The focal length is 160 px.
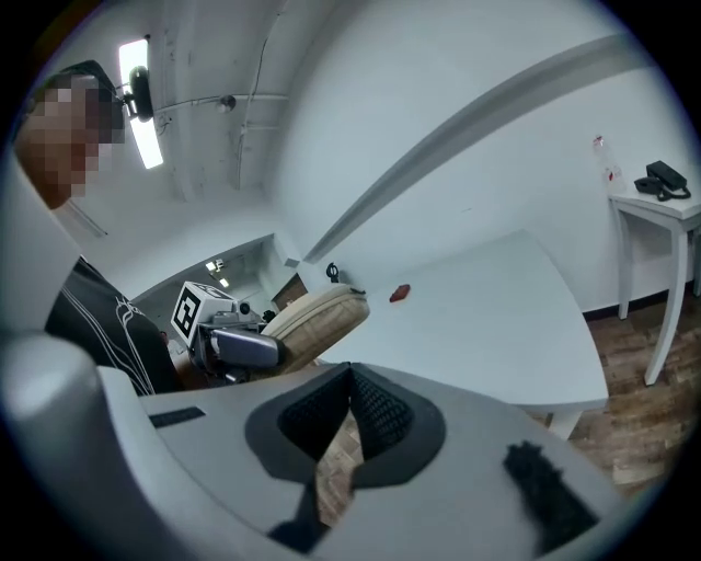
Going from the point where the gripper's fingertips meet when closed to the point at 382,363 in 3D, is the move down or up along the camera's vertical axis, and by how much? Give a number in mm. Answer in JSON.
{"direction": "down", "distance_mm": 174}

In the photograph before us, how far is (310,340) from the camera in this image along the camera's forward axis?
15.0 cm

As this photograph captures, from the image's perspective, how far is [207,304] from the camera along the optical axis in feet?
0.503

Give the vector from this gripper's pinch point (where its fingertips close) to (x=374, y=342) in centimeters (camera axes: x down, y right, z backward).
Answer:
(16.3, 8.3, -43.6)

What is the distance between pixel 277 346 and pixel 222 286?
17.797 feet

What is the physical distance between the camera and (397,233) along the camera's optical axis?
1234mm

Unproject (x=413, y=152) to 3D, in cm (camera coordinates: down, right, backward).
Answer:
(-73.9, 36.1, -79.8)

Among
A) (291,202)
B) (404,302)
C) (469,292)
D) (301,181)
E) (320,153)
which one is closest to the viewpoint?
(469,292)

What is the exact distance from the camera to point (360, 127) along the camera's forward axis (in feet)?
2.856

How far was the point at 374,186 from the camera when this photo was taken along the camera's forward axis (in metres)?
1.073

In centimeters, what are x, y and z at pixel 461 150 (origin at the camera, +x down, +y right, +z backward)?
(-70.5, 60.3, -67.2)

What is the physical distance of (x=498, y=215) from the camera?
0.697 meters

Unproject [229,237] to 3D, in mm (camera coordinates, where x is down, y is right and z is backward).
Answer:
(-562, -1634, -1890)

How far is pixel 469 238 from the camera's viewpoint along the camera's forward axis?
875mm

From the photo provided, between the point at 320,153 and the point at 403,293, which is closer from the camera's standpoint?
the point at 403,293

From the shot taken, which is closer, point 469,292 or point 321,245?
point 469,292

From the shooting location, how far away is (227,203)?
75.51 inches

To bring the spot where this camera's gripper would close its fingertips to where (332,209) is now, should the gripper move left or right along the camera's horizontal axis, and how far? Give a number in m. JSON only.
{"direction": "left", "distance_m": 0.166}

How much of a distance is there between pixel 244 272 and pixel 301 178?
412.1 cm

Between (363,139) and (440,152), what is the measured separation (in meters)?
0.507

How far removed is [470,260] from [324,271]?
1.791 m

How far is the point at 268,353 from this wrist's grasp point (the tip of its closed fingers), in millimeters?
74

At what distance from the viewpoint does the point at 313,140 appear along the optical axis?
46.35 inches

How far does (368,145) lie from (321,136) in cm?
50.7

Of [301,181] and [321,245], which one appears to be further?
[321,245]

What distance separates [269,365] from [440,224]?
1.142 m

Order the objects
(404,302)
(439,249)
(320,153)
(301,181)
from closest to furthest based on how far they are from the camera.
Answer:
(404,302) → (439,249) → (320,153) → (301,181)
